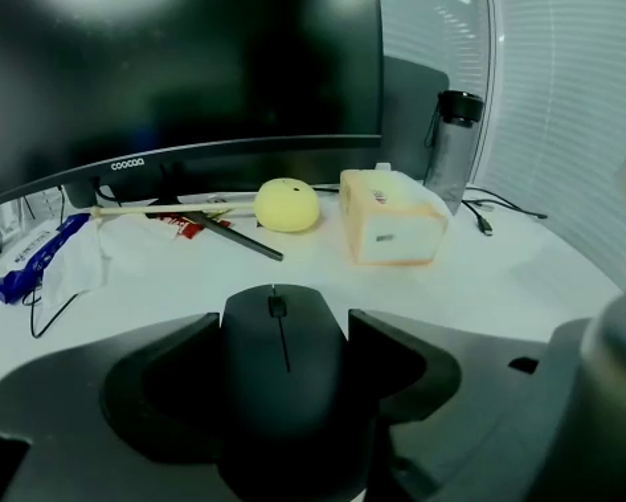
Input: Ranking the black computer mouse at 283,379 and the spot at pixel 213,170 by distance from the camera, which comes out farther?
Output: The spot at pixel 213,170.
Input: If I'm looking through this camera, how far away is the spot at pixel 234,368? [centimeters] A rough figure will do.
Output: About 8 centimeters.
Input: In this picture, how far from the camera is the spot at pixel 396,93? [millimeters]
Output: About 274 millimeters.
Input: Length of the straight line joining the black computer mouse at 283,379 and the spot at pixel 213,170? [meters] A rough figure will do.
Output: About 0.31 meters.
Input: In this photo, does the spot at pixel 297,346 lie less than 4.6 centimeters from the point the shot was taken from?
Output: No.
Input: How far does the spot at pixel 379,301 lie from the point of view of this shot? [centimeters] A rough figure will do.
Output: About 18 centimeters.
